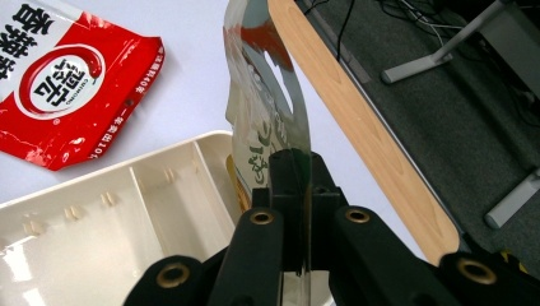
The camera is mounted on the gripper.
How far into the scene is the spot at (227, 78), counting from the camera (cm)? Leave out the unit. 31
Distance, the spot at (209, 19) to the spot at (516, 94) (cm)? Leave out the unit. 190
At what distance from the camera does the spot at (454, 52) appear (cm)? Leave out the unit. 155
